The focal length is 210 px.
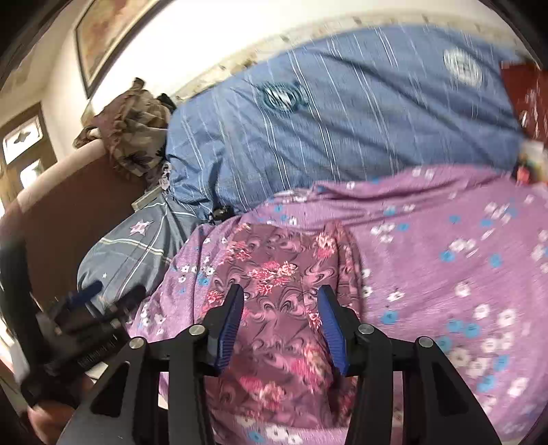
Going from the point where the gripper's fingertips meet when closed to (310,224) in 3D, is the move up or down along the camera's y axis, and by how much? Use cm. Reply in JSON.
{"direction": "up", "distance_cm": 5.7}

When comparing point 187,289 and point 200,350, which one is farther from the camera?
point 187,289

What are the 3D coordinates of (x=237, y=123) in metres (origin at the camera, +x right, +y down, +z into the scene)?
(-0.119, -0.326, 0.550)

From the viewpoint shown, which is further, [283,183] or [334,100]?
[283,183]

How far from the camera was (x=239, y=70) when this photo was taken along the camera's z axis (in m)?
0.56

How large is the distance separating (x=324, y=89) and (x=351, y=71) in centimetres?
9.1

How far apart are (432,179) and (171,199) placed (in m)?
0.78

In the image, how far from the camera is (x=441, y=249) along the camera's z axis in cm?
24.2

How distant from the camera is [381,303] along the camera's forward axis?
8.65 inches

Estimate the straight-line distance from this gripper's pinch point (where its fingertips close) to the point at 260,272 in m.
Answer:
0.17

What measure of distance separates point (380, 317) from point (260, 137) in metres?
0.51

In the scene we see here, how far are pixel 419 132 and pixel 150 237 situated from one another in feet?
2.54

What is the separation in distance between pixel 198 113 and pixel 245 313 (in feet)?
2.17

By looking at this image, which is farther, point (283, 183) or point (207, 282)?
point (283, 183)

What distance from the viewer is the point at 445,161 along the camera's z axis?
0.36 m

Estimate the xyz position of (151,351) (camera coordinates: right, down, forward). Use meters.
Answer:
(-0.050, 0.046, 0.063)

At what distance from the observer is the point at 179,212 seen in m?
0.64

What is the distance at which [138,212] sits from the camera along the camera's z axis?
65.8cm

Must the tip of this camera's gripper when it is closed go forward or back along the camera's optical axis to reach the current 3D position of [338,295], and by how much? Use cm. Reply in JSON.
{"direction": "forward", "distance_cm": 10.1}

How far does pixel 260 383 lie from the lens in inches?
6.80

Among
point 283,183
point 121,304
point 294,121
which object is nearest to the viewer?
point 121,304

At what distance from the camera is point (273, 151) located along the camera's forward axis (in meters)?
0.53

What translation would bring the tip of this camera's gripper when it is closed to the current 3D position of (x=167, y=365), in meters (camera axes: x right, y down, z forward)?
(-0.043, 0.014, -0.068)

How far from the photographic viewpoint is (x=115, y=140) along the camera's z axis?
557 mm

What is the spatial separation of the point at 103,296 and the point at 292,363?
0.48 meters

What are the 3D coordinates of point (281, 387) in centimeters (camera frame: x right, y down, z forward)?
(0.3, 14.7, 16.4)

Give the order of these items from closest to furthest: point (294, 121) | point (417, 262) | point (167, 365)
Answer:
point (167, 365), point (417, 262), point (294, 121)
